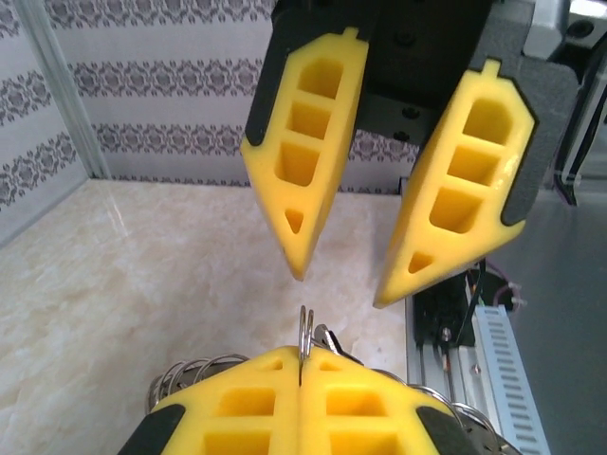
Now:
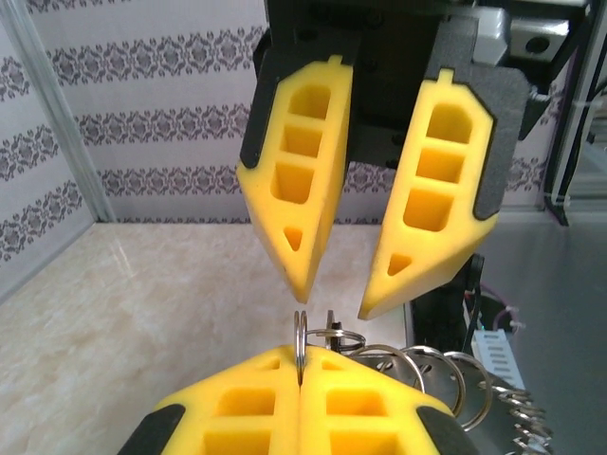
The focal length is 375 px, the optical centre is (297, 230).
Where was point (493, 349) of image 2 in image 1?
[493, 324]
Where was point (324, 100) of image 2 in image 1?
moved
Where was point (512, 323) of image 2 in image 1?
[514, 300]
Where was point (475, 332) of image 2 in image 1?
[476, 308]
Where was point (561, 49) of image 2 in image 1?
moved
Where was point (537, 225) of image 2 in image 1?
[544, 203]
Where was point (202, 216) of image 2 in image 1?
[200, 177]
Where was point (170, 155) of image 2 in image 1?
[169, 111]
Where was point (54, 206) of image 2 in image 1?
[46, 158]
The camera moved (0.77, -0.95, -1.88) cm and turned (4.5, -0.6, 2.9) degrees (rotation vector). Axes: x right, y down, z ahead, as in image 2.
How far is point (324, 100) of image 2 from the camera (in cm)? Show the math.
Same point in image 1: it moved, so can't triangulate
Depth ≈ 10.9 cm
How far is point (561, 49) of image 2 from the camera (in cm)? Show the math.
Same point in image 1: it moved, so can't triangulate
Depth ≈ 11.1 cm
